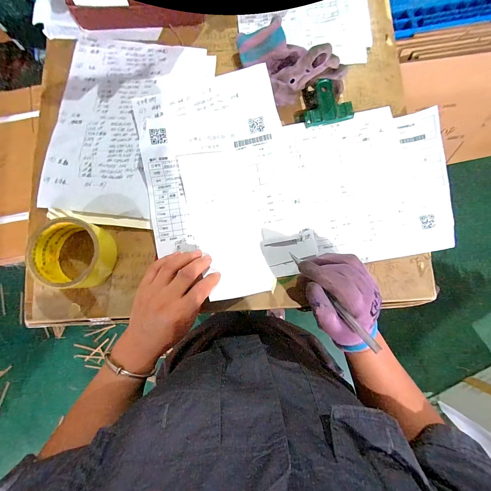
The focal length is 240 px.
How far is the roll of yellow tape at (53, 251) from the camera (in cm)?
31.5
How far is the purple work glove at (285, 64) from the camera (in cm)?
35.1
